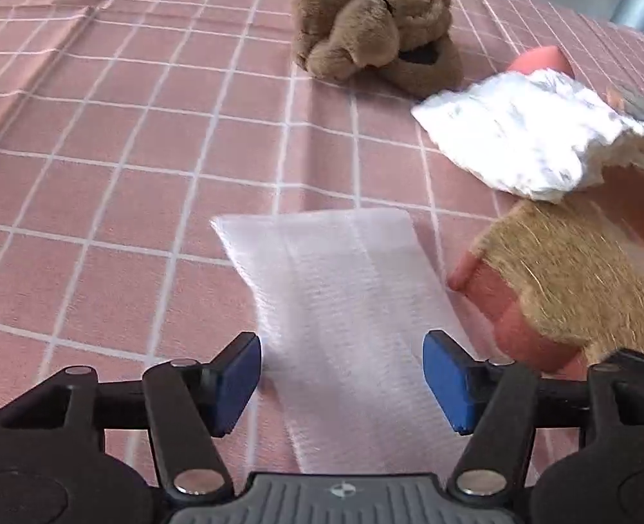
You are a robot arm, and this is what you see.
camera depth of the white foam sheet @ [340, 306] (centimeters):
18.4
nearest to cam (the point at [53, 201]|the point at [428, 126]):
point at [53, 201]
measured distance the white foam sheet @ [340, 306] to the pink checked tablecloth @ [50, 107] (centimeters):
19.8
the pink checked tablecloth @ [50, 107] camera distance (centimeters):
23.2
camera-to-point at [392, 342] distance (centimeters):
17.6
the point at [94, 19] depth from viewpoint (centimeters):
29.1
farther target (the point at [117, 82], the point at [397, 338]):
point at [117, 82]
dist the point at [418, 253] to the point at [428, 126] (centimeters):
8.6
